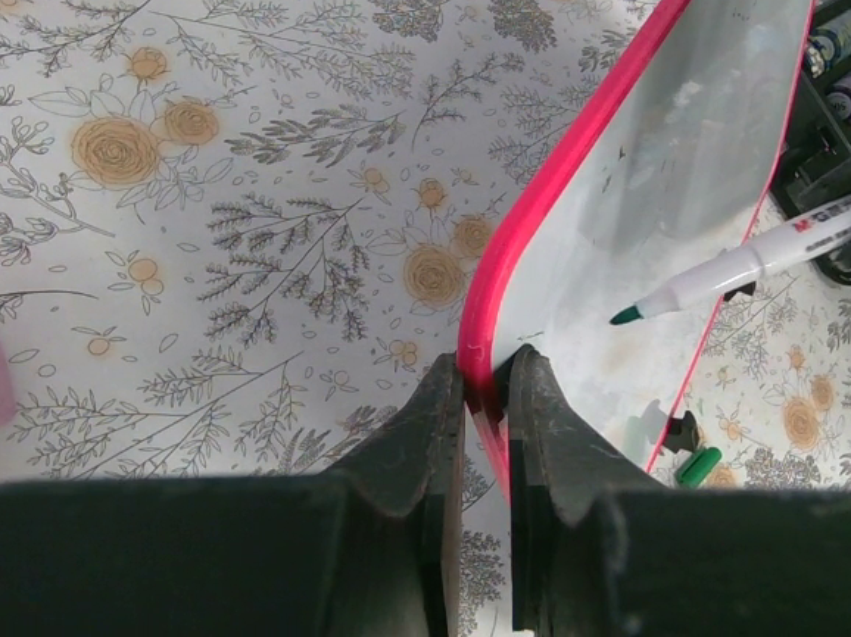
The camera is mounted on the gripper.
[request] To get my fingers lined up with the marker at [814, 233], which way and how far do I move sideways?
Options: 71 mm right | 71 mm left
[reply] 71 mm right
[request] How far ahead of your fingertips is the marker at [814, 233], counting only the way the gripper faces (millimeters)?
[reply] 18 mm.
